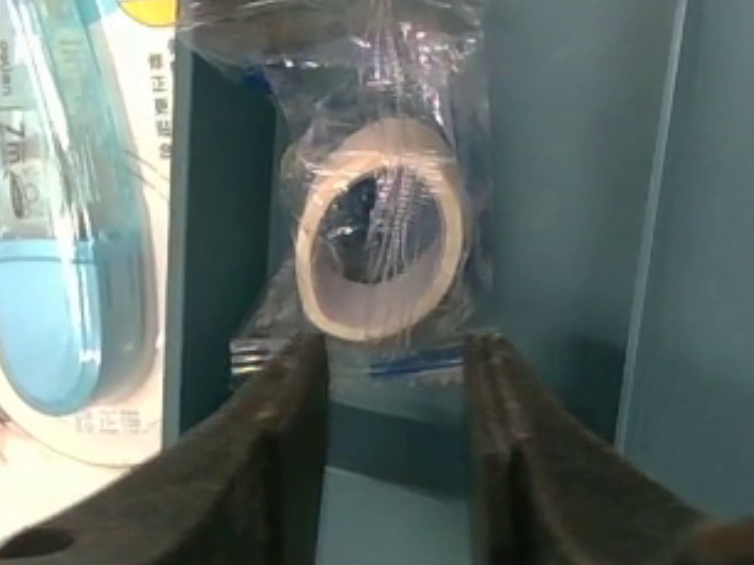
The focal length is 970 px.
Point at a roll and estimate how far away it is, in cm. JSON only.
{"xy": [363, 314], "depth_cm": 15.7}
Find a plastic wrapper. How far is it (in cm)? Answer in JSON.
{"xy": [363, 38], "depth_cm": 15.1}
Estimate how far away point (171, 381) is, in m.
0.168
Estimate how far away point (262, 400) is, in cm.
11.3
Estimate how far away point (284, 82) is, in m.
0.156
